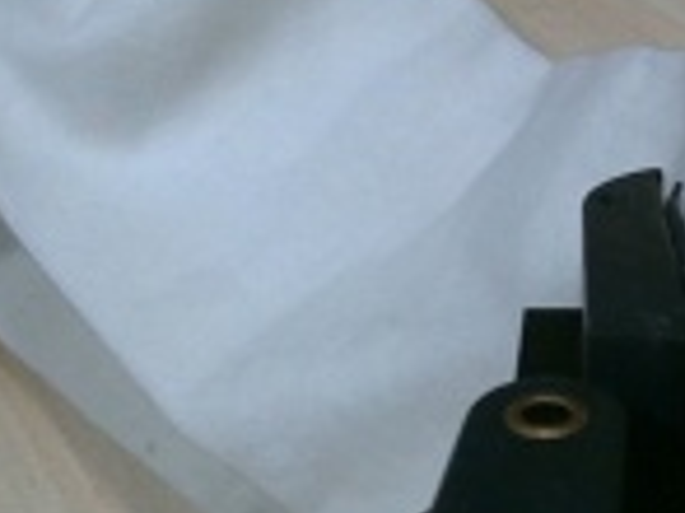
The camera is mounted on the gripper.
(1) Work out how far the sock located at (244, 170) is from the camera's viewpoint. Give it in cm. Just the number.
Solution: 18.1
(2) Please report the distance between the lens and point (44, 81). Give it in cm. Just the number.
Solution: 19.0
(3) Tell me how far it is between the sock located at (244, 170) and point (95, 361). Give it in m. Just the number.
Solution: 0.045
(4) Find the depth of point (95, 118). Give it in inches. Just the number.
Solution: 7.5
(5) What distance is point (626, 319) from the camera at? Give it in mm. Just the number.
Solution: 74
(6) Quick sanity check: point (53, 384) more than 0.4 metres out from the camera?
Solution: no
